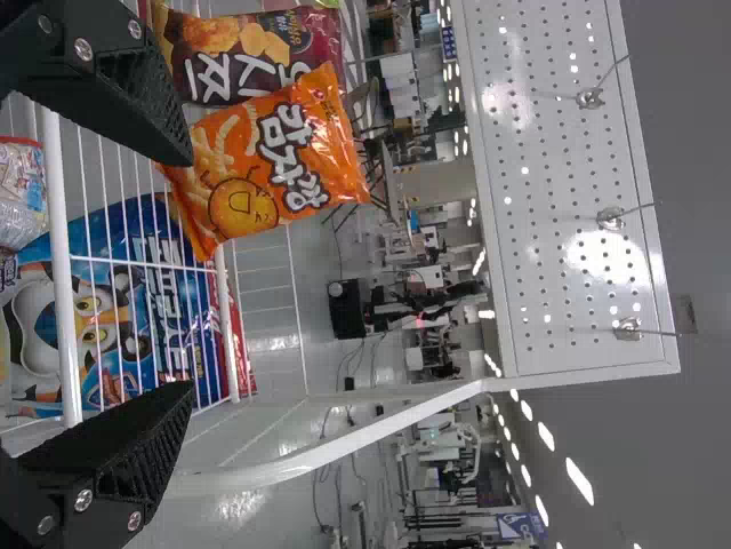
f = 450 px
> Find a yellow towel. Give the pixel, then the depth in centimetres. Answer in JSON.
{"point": null, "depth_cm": null}
> Please compute the straight-line distance between the orange bag seen at (x=275, y=160) and the surface at (x=624, y=238). (in centimetres) Answer in JSON.
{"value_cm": 40.1}
